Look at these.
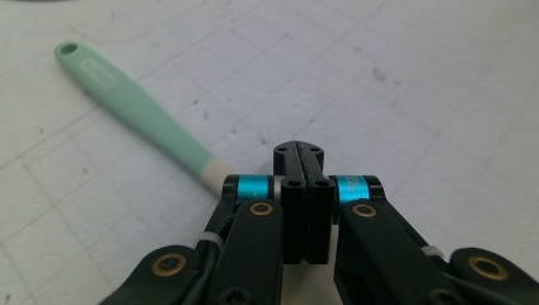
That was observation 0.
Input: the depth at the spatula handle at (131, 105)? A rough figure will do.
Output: The camera is 5 inches from the spatula handle at (131, 105).
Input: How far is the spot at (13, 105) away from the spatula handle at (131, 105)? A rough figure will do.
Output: Roughly 2 inches in a straight line.
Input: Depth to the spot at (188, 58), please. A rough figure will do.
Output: The spot at (188, 58) sits about 6 inches away.
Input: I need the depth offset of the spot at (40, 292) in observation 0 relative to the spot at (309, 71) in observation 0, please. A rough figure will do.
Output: Around -2 inches, I think.
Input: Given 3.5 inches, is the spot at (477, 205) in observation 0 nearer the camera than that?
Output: No
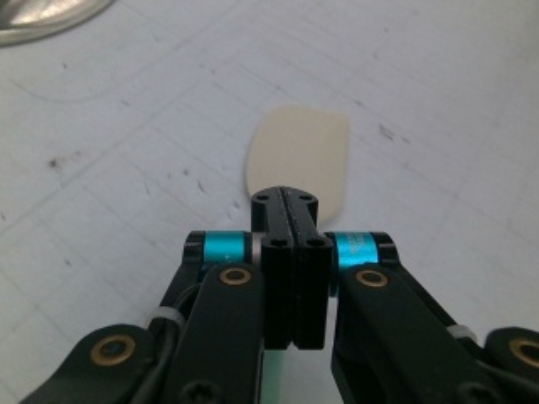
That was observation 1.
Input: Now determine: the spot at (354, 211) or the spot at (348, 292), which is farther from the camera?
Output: It would be the spot at (354, 211).
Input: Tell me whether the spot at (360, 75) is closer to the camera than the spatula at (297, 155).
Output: No
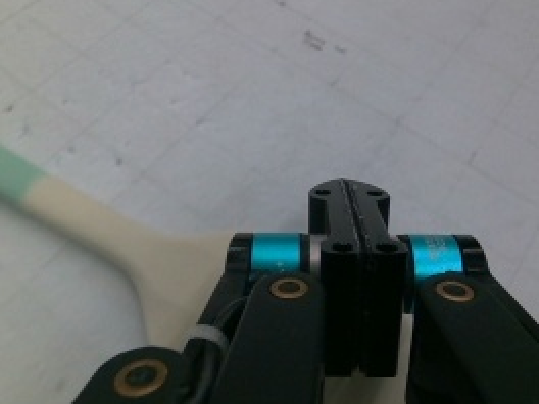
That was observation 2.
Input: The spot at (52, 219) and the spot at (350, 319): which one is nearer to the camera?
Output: The spot at (350, 319).
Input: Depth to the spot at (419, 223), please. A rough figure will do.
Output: It's about 5 inches away.
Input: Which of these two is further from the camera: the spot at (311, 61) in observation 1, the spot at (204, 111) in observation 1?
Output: My answer is the spot at (311, 61) in observation 1.
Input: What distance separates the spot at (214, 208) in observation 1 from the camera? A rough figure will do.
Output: About 6 inches from the camera.
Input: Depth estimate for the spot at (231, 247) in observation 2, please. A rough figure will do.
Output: The camera is 3 inches from the spot at (231, 247) in observation 2.
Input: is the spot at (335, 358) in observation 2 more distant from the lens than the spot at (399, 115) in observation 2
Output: No
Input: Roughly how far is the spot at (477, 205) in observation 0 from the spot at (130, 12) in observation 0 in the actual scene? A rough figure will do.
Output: ~8 inches
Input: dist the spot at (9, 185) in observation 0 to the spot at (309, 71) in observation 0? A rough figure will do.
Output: Approximately 6 inches.
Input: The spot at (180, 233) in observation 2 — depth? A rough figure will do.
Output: Roughly 5 inches from the viewpoint.
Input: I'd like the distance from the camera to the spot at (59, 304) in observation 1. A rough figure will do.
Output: 5 inches.
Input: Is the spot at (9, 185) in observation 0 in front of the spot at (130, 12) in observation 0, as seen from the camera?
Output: Yes
